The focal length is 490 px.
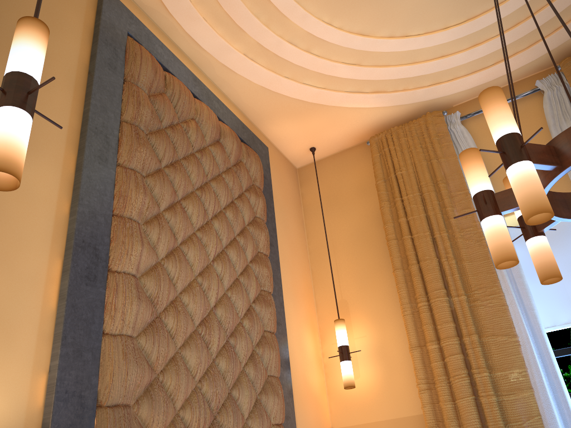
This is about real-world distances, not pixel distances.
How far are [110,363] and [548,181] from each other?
6.01 feet

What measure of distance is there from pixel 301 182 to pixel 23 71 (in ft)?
12.5

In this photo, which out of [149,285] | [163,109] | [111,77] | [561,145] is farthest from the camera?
[163,109]

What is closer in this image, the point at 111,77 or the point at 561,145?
the point at 561,145

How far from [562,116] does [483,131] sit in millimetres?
600

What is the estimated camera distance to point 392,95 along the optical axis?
4.24 m

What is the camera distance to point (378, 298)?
4109 millimetres

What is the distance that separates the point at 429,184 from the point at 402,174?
26 centimetres

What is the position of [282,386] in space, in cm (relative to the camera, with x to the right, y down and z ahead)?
(-2, 108, 330)

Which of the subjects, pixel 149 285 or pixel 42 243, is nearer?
pixel 42 243

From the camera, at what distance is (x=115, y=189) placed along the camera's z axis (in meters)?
2.44

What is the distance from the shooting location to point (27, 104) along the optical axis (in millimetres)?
1260

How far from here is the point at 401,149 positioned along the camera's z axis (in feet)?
14.3

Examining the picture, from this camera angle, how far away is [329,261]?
448 cm

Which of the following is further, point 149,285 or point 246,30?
point 246,30

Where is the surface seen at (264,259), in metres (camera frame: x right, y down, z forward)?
(-0.15, 0.26, 3.55)

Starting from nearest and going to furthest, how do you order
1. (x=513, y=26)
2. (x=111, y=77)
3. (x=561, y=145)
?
(x=561, y=145)
(x=111, y=77)
(x=513, y=26)

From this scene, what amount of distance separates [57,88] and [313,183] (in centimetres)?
289

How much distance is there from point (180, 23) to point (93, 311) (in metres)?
2.20

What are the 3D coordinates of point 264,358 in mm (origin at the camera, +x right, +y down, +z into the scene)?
(-133, 852, 3148)

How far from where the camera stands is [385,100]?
428 cm

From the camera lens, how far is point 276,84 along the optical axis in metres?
3.99

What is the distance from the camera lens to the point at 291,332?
3.79 m
